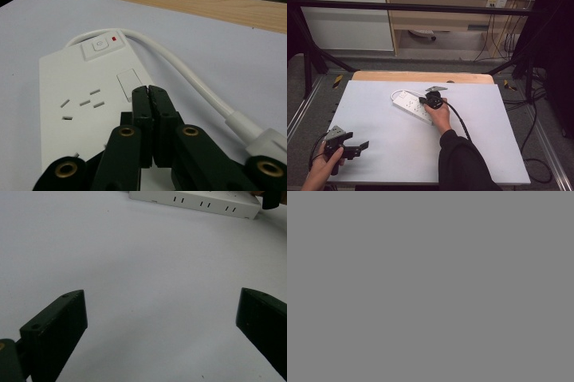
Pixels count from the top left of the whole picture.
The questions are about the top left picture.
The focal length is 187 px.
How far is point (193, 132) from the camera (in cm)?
7.0
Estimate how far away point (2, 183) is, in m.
0.132
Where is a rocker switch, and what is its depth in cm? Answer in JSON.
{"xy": [98, 46], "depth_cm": 16.7}
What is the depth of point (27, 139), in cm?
15.2
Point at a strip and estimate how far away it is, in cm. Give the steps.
Position in the image: (78, 90)
Endpoints: (40, 117), (149, 76)
Apparent size = sqrt((149 - 40)**2 + (117 - 76)**2) = 116 px
True size ~ 8.3 cm
Depth = focal length * true size / apparent size = 187 * 8.3 / 116 = 13.4 cm
